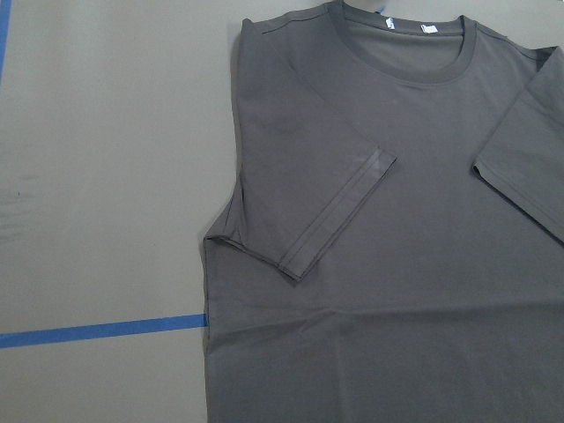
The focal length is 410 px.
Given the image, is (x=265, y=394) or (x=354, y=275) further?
(x=354, y=275)

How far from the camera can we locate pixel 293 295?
34.9 centimetres

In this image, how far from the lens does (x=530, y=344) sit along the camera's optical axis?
377mm

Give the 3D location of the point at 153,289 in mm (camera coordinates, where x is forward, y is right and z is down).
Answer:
(330, -103, 61)

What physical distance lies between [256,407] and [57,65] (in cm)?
35.4

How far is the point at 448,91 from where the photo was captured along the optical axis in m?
0.477

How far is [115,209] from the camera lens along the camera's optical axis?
34.8 centimetres

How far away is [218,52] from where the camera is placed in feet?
1.415

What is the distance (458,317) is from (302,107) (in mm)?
253

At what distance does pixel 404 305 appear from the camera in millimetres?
366

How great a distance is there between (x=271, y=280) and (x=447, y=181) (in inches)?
8.55

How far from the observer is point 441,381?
1.141ft

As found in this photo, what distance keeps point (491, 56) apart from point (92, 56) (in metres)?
0.464

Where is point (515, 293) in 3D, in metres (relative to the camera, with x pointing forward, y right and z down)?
(0.393, 0.225, 0.076)

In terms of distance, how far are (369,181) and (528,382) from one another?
0.753ft

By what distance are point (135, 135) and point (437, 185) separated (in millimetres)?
302

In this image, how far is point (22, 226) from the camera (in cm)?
32.7

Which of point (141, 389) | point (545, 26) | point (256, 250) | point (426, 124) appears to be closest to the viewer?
point (141, 389)

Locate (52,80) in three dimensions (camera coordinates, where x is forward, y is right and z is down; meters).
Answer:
(0.379, -0.213, -0.124)

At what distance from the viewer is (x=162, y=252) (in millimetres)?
342

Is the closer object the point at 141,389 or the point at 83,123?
the point at 141,389

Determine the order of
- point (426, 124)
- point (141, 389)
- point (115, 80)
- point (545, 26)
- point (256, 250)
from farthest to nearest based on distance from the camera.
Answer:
1. point (545, 26)
2. point (426, 124)
3. point (115, 80)
4. point (256, 250)
5. point (141, 389)

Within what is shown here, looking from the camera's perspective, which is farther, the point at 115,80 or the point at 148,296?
the point at 115,80
